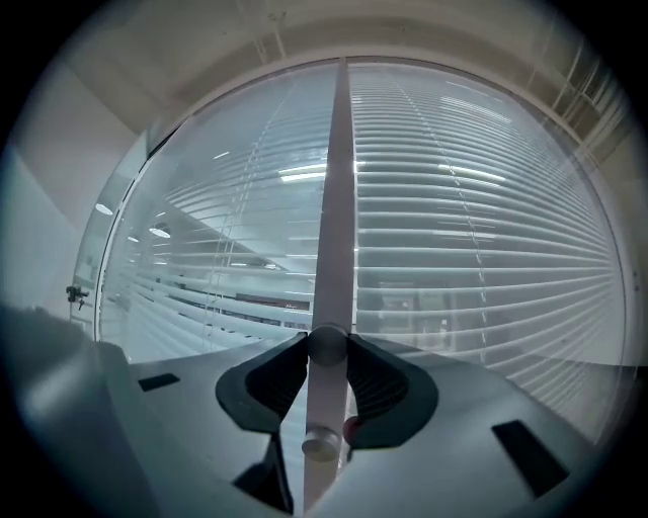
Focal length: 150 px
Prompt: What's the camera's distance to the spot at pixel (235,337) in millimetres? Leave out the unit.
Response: 148

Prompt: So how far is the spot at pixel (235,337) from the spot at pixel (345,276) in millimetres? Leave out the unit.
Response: 143

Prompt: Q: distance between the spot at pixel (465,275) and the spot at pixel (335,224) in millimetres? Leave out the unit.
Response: 136

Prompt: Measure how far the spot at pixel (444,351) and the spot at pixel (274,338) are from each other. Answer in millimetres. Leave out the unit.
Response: 163

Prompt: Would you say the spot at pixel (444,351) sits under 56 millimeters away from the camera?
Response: No.

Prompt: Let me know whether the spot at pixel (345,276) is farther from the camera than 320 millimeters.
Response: No.

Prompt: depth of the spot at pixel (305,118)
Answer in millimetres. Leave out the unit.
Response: 244

